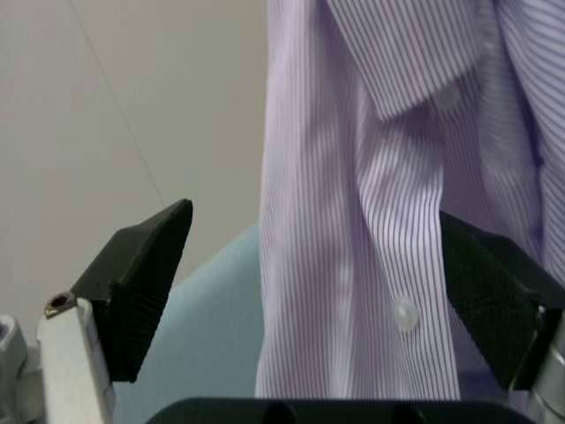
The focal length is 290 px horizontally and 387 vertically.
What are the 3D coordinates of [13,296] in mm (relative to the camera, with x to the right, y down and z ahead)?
(-441, 103, 470)

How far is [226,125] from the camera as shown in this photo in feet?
1.798

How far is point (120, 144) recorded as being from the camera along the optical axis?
50.9 centimetres

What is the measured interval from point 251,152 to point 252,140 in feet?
0.060

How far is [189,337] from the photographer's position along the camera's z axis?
0.429 metres

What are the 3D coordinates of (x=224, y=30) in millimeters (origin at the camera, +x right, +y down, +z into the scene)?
(-108, -266, 554)

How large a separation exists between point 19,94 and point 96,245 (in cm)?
22.9

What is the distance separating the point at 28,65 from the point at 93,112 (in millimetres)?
117

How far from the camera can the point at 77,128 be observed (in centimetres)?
49.7

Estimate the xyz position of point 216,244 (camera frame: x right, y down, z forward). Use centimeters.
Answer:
(-11.9, 4.3, 53.6)

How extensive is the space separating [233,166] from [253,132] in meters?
0.064

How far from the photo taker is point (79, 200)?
0.491 m

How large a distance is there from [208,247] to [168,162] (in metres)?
0.138

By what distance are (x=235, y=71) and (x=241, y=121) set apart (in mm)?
74

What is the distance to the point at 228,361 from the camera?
0.436 metres

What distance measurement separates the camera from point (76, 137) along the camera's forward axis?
0.496 meters

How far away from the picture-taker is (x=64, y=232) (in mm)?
484

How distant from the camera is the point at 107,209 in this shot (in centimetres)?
49.9
